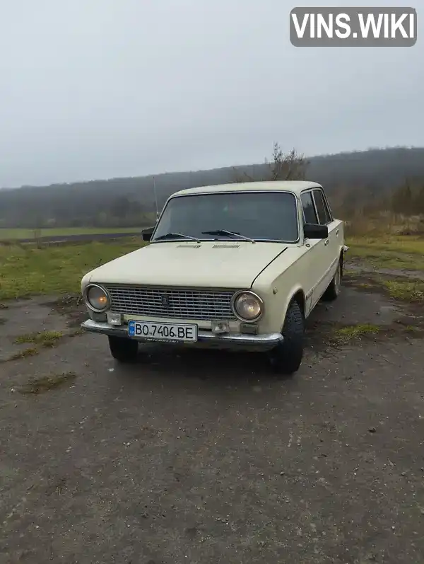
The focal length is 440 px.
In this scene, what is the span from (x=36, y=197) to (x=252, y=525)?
2139 cm

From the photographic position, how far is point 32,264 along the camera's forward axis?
12.2m

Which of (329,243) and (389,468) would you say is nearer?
(389,468)

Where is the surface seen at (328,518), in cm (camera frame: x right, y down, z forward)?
(59, 120, 222)

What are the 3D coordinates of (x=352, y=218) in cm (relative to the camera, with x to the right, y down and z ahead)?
(746, -337, 2305)

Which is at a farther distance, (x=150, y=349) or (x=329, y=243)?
(x=329, y=243)

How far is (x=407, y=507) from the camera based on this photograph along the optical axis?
2268 mm

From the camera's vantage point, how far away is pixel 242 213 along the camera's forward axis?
4.61 m

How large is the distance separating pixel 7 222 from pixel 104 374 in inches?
702

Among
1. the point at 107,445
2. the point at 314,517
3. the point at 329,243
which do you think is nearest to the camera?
the point at 314,517

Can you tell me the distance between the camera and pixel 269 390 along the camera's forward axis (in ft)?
12.1

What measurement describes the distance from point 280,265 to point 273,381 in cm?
104

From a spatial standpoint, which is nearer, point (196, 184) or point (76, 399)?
point (76, 399)

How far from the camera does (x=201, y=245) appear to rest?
439cm

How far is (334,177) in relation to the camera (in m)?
27.9

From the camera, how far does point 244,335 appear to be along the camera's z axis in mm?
3430

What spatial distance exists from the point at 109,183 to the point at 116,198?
2761mm

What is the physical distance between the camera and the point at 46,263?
1227cm

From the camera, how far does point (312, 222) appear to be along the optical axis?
5.07m

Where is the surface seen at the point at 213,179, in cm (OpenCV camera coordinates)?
(5, -497, 2112)

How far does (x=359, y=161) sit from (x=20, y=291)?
2992 cm

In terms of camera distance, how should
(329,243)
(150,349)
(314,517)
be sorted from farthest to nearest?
1. (329,243)
2. (150,349)
3. (314,517)

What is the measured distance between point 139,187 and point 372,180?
1527cm
